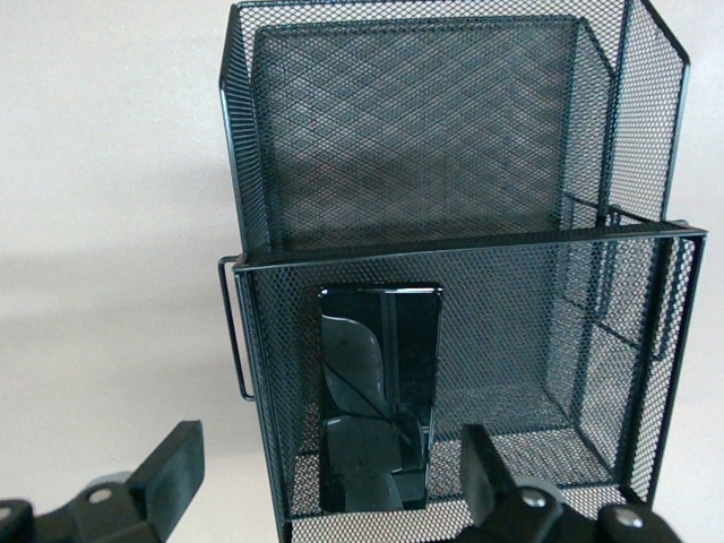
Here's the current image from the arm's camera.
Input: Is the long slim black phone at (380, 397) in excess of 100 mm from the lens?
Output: Yes
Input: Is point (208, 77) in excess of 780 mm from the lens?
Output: No
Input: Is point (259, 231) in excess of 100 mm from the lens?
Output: Yes
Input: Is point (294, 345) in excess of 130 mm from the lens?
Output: Yes
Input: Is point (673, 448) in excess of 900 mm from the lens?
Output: No
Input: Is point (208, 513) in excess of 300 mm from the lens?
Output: Yes
